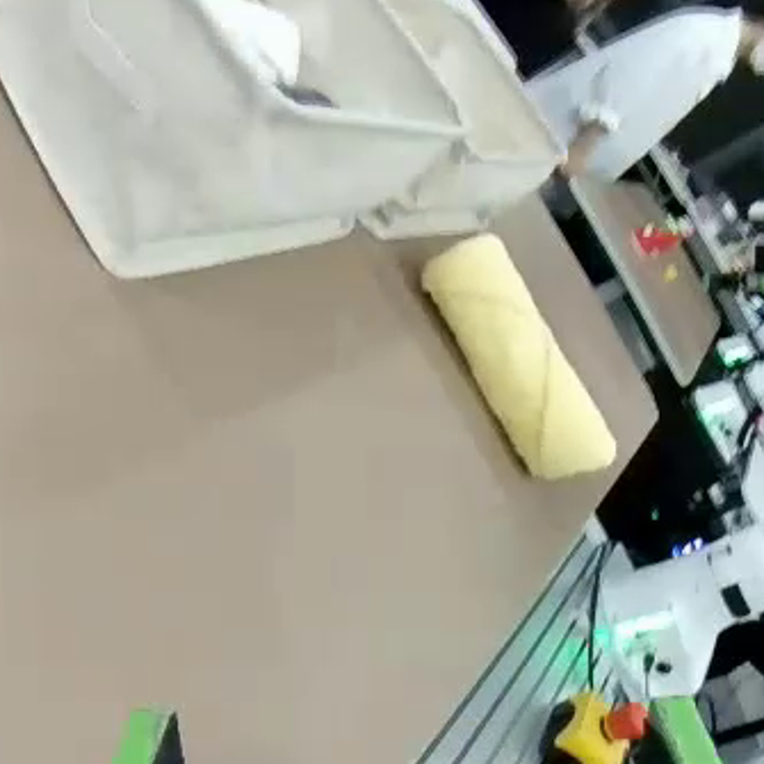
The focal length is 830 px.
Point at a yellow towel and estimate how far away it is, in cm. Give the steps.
Position in the image: (518, 359)
Edges: (449, 246), (580, 473)
Span in the image = √((580 - 449)² + (473 - 246)²) = 262 px
Real span ≈ 22.2 cm
Distance = focal length · real span / span in the image = 830 · 22.2 / 262 = 70.3 cm
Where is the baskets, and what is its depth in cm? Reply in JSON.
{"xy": [188, 142], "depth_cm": 37.5}
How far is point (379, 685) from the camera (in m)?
0.459
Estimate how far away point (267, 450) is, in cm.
46.6
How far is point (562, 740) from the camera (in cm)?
81.4
